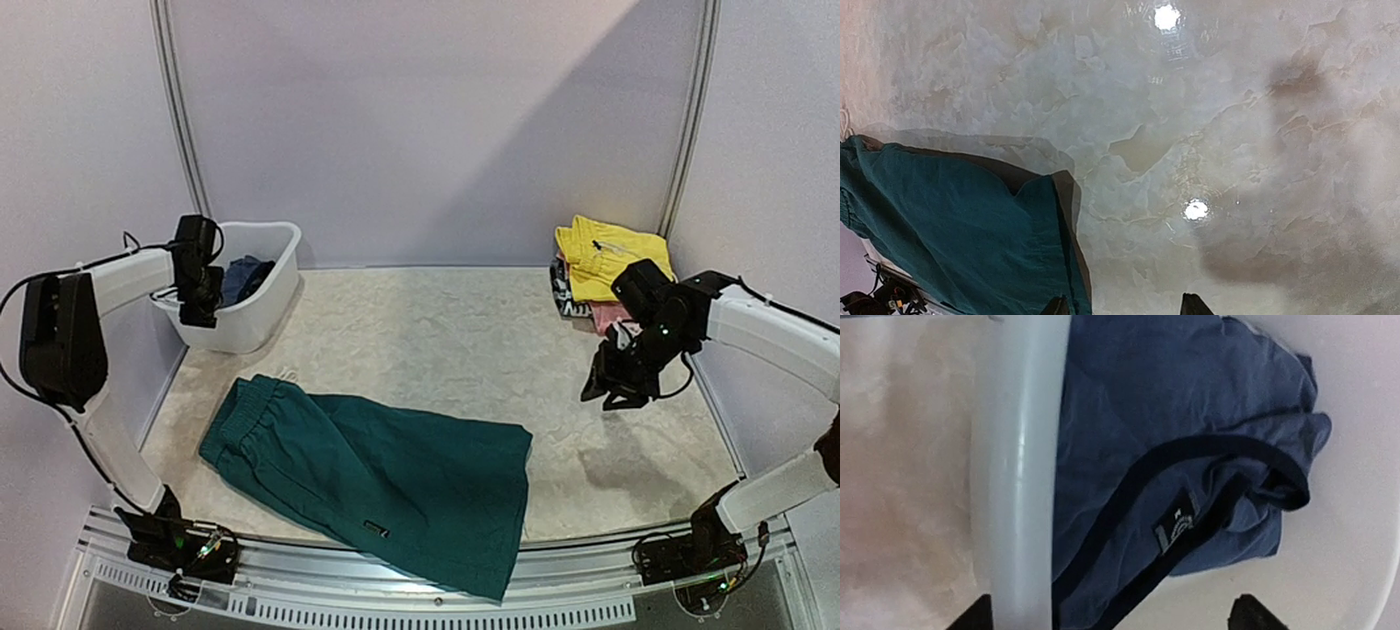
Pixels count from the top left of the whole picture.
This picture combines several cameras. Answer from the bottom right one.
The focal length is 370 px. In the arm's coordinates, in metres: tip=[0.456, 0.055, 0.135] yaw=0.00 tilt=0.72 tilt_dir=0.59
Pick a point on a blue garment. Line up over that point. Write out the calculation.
Blue garment: pixel (1173, 419)
Where the gripper would land: (980, 508)
Gap right in the picture ≈ 0.122 m
Gap up in the picture ≈ 0.048 m
Picture right, in the arm's axes = (cos(yaw), sin(yaw)) = (cos(0.00), sin(0.00)) = (1.000, 0.000)
Picture up, in the arm's axes = (-sin(yaw), cos(yaw)) = (0.000, 1.000)
Move = gap right · picture right + gap up · picture up = 0.122 · (1.000, 0.000) + 0.048 · (0.000, 1.000) = (0.122, 0.048) m
Goal = tip + move = (0.456, 0.055) + (0.122, 0.048) = (0.578, 0.103) m
Distance to move = √(0.122² + 0.048²) = 0.131 m
Lined up to begin with (within 0.02 m)? 0.131 ≥ 0.02, so no
